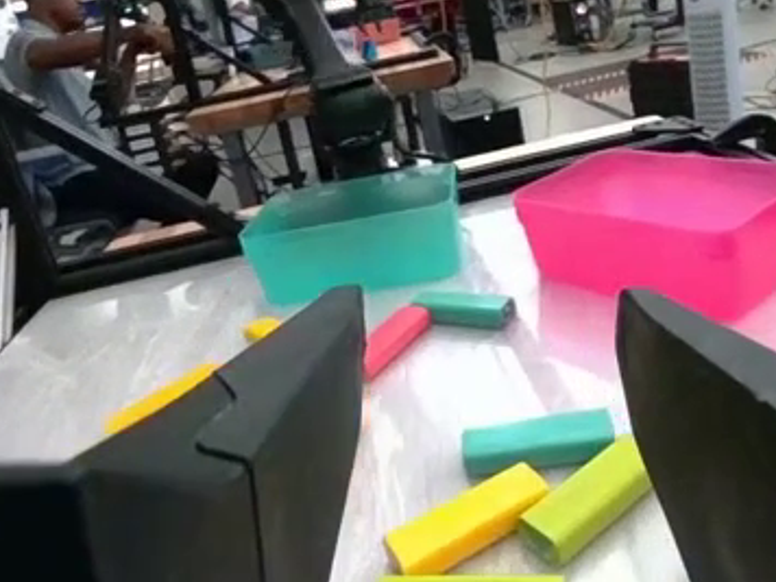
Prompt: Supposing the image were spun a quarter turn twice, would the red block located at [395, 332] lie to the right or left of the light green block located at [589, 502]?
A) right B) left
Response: A

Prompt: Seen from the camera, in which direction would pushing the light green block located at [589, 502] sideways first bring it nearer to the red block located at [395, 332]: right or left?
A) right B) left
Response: B

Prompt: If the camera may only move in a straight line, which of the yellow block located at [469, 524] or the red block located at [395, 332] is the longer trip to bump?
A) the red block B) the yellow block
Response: A

